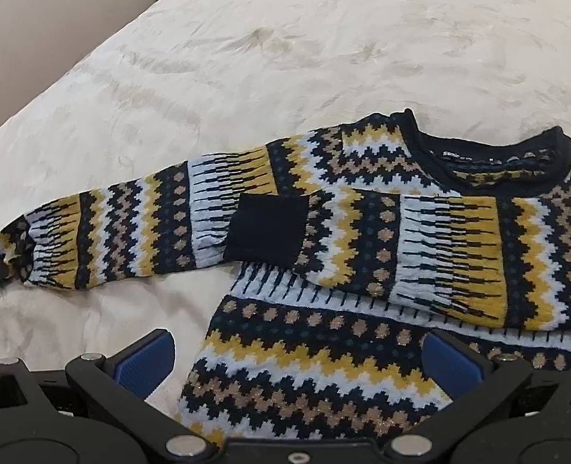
cream bedspread (x, y) - <347, 37>
patterned sweater position in the image - <450, 268>
